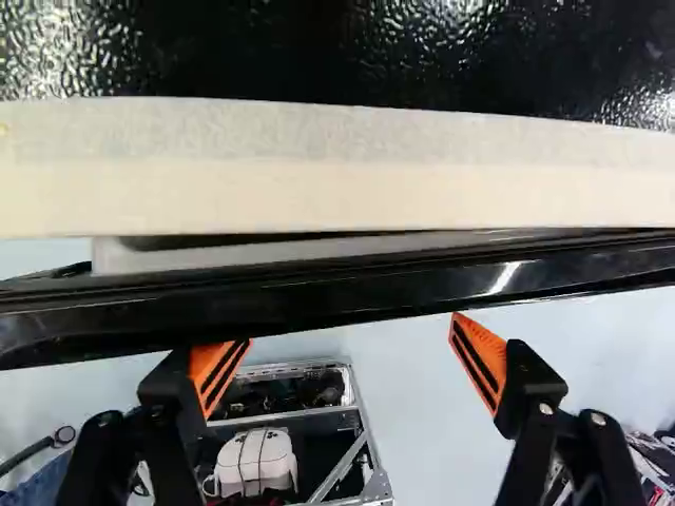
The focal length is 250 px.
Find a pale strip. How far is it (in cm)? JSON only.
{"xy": [316, 147], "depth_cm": 10.3}
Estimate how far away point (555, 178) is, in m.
0.120
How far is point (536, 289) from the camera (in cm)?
14.5
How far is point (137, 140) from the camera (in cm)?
9.4
